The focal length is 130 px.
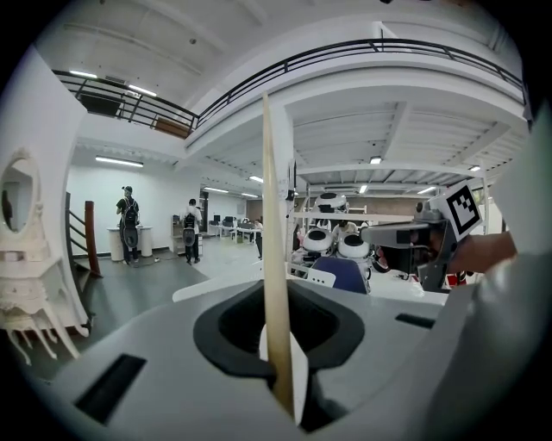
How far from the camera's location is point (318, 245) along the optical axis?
3.827ft

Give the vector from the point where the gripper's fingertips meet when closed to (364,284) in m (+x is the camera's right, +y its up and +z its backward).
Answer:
(0.562, -0.370, -0.573)

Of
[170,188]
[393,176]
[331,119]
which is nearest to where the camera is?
[393,176]

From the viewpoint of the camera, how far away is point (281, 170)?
1227 mm

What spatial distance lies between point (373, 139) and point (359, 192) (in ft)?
10.77

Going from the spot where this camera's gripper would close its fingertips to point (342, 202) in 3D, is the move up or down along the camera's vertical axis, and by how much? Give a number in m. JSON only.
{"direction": "up", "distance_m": 0.217}

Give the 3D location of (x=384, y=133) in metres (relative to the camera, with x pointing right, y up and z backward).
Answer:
(1.900, 1.502, -1.615)

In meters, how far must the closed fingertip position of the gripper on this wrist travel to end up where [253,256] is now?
4.35

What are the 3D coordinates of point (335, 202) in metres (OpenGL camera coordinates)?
(0.568, 0.152, -1.163)

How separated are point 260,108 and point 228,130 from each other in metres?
0.60

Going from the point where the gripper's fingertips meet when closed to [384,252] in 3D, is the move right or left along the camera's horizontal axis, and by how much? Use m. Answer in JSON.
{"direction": "right", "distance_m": 0.170}

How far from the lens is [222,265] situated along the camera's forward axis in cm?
320.5

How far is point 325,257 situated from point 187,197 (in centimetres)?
439.5

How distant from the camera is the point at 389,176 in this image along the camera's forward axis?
1.04 metres

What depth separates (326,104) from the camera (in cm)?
111.3

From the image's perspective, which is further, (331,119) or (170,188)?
(170,188)

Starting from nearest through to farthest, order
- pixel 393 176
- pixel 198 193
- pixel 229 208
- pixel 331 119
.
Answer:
pixel 393 176, pixel 331 119, pixel 198 193, pixel 229 208

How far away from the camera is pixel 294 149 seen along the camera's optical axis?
2712mm

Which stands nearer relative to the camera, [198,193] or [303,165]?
[303,165]

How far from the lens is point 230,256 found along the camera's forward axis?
4.03 m

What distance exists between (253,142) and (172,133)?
1945mm

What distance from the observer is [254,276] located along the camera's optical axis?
1.409ft

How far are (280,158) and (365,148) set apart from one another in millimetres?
2293

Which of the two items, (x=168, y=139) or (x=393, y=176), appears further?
(x=168, y=139)

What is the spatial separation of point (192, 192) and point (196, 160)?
62.01 inches

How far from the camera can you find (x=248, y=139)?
2.29m

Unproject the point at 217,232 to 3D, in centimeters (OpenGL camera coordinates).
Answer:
(-281.8, -69.7, -603.9)
